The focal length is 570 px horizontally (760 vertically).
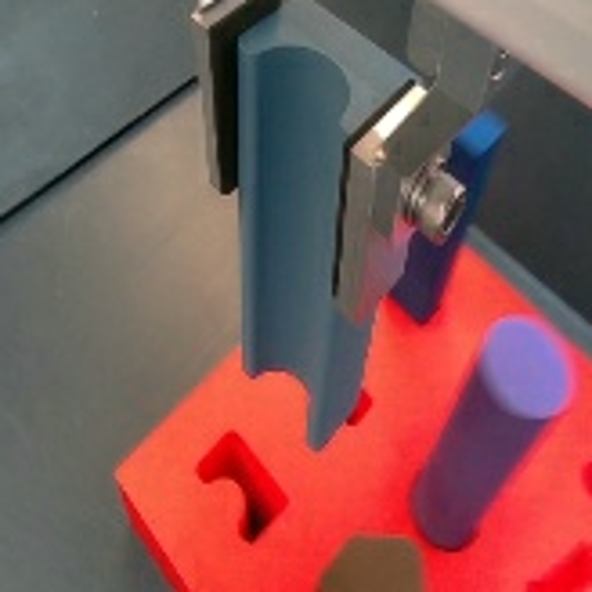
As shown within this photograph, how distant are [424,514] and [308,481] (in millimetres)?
57

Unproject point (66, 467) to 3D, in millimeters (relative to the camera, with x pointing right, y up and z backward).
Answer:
(-136, -76, -325)

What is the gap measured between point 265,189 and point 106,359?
240 mm

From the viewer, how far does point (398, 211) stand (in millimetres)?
118

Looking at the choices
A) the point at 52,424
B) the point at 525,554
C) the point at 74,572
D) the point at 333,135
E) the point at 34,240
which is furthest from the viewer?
the point at 34,240

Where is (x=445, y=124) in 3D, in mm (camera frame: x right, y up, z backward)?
(30, 25, -113)

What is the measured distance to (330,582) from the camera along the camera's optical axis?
0.211 metres

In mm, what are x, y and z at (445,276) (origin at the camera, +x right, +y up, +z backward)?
(81, 8, -310)

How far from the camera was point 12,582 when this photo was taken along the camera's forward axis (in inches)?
11.51

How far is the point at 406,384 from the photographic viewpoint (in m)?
0.314

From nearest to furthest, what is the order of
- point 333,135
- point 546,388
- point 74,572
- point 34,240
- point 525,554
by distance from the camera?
1. point 333,135
2. point 546,388
3. point 525,554
4. point 74,572
5. point 34,240

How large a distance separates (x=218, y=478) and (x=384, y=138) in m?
0.223

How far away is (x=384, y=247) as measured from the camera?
0.126 metres

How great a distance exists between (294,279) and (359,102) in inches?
2.28

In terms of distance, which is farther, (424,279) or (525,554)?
(424,279)

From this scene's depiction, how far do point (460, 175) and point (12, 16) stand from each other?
33.7cm

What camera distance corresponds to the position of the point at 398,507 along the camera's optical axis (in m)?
0.280

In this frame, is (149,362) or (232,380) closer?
(232,380)

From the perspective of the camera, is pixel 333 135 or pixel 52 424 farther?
pixel 52 424

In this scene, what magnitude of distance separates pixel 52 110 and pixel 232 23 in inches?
13.38

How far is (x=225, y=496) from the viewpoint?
27.4cm

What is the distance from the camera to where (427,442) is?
0.299 m

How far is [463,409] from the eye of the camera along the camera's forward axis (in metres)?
0.219
